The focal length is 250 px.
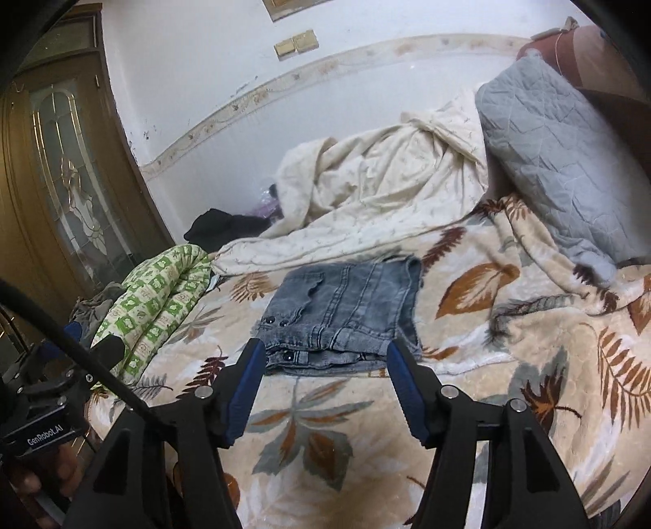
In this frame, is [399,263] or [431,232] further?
[431,232]

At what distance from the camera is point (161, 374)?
38.6cm

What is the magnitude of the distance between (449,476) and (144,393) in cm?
52.2

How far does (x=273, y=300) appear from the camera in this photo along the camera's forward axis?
40.6 cm

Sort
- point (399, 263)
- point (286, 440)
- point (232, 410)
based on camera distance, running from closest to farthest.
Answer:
1. point (232, 410)
2. point (286, 440)
3. point (399, 263)

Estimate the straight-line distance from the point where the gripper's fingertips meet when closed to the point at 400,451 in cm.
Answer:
16.1

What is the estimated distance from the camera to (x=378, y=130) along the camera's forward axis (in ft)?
1.996

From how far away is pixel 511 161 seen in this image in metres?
0.413

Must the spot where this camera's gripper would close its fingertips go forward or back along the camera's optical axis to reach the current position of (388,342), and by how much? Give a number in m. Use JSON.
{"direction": "forward", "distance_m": 0.137}

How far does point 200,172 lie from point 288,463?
1256 millimetres

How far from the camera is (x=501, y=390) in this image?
0.197 metres

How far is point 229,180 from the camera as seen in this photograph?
1.044 m

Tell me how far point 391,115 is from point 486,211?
0.524 meters

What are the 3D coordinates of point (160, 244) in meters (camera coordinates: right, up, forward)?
(-0.927, 0.196, 1.168)

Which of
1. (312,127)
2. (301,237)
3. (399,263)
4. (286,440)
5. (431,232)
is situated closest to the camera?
(286,440)

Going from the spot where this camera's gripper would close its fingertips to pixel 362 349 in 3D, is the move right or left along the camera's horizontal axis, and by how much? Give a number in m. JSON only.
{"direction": "right", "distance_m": 0.040}

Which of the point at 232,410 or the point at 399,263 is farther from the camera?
the point at 399,263

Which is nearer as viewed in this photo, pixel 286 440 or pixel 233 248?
pixel 286 440

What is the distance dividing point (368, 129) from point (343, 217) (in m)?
0.444

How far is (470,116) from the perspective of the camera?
46.9 centimetres

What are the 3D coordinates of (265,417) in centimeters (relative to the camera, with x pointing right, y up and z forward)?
(-7.5, -17.3, 27.0)

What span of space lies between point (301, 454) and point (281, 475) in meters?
0.034

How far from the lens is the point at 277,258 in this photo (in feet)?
2.147

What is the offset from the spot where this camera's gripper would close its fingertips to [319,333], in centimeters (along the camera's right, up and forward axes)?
(-0.8, -2.7, 15.7)

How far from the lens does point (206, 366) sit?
1.245 feet

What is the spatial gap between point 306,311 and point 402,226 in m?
0.335

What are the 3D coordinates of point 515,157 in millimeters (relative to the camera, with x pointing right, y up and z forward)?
(438, 281, 396)
